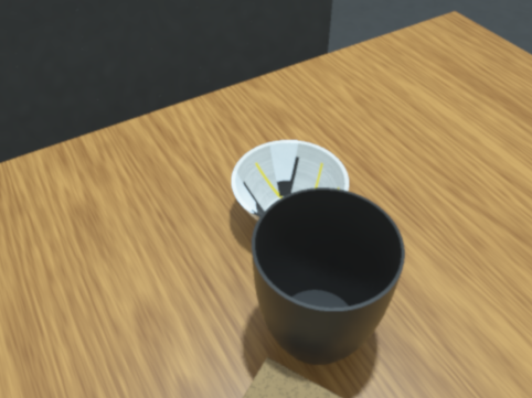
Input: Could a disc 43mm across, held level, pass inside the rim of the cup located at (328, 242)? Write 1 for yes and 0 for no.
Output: 1
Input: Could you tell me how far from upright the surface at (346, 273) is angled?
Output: 15 deg
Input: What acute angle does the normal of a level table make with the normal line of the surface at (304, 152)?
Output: 66 deg
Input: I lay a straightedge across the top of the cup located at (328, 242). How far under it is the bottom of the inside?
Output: 102mm
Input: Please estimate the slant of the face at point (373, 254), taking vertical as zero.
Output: 5 deg
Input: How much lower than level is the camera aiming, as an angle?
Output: 48 deg
